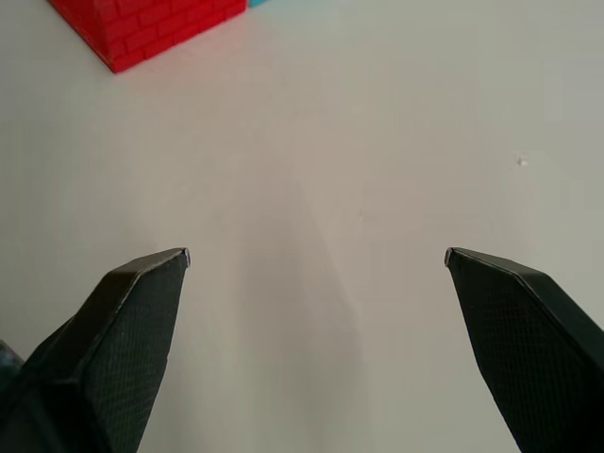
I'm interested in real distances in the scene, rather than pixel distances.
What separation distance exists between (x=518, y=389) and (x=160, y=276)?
76 mm

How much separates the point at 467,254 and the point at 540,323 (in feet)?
0.098

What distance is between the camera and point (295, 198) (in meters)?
0.165

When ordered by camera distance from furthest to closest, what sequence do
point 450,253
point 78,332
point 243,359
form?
point 243,359, point 450,253, point 78,332

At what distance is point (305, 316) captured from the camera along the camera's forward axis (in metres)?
0.147

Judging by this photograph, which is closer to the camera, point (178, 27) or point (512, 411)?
point (512, 411)

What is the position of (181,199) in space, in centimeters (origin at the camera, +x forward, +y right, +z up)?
(15.2, -4.8, 1.1)

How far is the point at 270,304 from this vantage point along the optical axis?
0.144 meters

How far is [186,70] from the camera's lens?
0.581 ft

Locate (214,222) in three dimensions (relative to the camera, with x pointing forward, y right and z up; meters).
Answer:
(0.151, -0.034, 0.001)

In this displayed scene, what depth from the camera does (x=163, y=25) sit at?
0.177m

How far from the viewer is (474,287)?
0.286 ft

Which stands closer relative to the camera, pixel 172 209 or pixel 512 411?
pixel 512 411

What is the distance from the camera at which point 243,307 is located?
0.140 meters

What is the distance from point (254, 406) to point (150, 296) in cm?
7.0

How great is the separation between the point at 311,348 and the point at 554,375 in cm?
9.2

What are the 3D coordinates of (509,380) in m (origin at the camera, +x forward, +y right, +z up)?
(0.072, 0.041, -0.030)

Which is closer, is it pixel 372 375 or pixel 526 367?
pixel 526 367

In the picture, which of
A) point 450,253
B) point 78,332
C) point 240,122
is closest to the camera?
point 78,332

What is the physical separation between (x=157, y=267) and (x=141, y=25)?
140 millimetres

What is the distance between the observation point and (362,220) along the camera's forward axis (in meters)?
0.169

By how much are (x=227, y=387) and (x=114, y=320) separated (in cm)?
7.4

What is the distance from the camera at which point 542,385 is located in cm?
6.4
